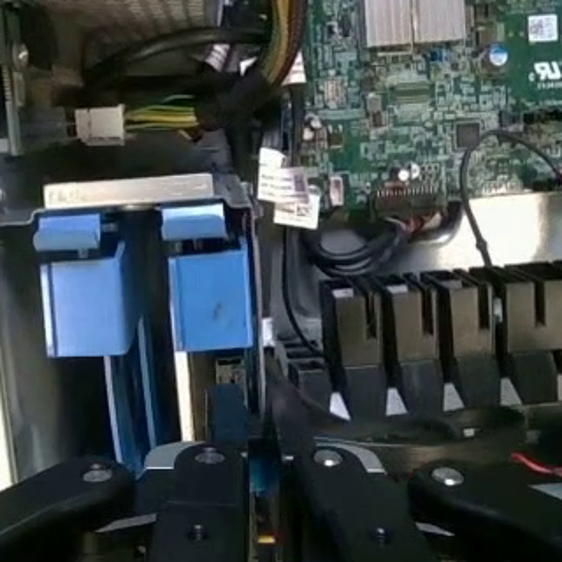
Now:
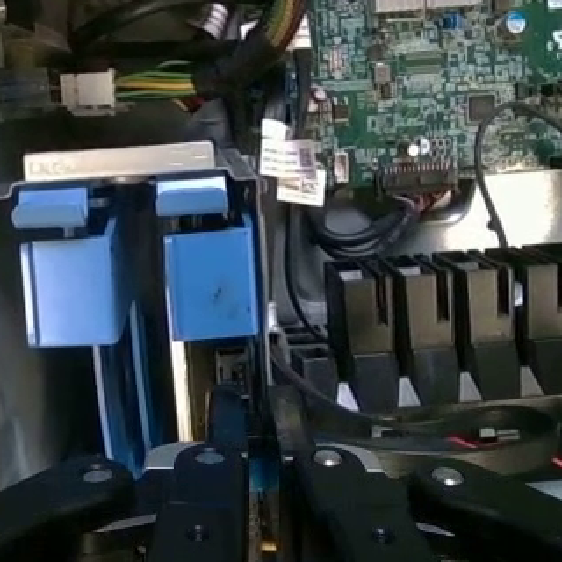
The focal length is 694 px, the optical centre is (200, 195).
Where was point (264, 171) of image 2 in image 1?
[261, 196]
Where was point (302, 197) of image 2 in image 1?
[297, 220]
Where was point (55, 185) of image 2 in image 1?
[71, 212]
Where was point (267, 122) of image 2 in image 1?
[264, 150]
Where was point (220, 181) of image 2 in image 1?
[218, 209]
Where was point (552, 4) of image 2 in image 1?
[533, 38]
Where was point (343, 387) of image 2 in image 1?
[335, 397]
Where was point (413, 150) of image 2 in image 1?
[403, 174]
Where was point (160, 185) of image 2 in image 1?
[165, 212]
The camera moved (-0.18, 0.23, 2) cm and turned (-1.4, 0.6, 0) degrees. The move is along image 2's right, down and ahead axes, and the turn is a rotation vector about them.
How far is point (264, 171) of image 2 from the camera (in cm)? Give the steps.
Match in image 1: (261, 196)
Lens distortion: small
With the camera's turn undone = (261, 196) rotated by (1.4, -0.6, 0) degrees = (254, 179)
Parallax in x = 254 − 264 = -10 px
Pixels from centre = 254 − 200 = 54 px
Depth = (focal length × move right − pixels from centre × move ahead) / parallax = (694 × (-0.18) − 54 × 2) / (-10) = (-124.92 − 108) / (-10) = -232.92 / (-10) = 23.3 cm
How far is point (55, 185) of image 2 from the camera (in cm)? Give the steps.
Match in image 1: (71, 212)
Lens distortion: small
With the camera's turn undone = (71, 212) rotated by (1.4, -0.6, 0) degrees = (64, 195)
Parallax in y = 195 − 185 = 10 px
Pixels from centre = 195 − 195 = 0 px
Depth = (focal length × move down − pixels from centre × move ahead) / parallax = (694 × 0.23 − 0 × 2) / 10 = (159.62 − 0) / 10 = 159.62 / 10 = 16.0 cm
